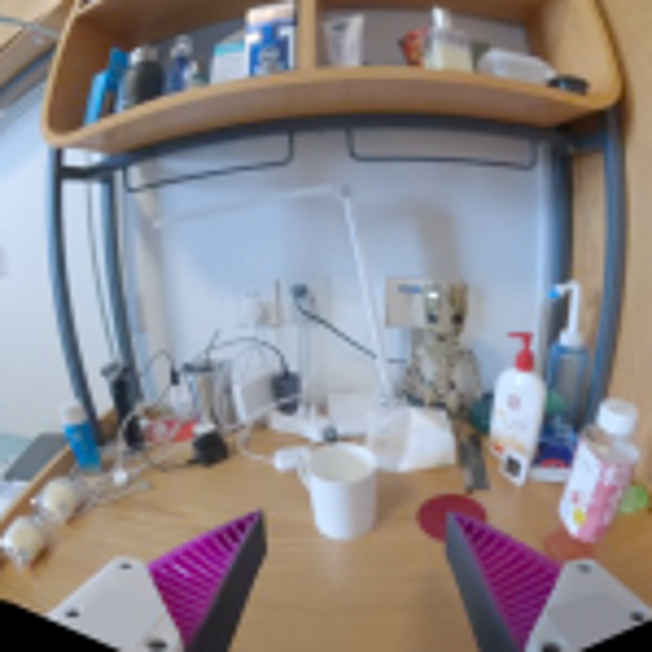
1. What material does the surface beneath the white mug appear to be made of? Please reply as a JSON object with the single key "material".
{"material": "wood"}
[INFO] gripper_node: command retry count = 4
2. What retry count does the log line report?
The log line reports a retry count of 4.
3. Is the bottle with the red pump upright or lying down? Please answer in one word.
Upright
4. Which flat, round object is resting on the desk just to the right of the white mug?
A dark red disc
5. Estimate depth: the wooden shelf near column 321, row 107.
45.9 centimeters
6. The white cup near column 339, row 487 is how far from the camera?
36.0 centimeters
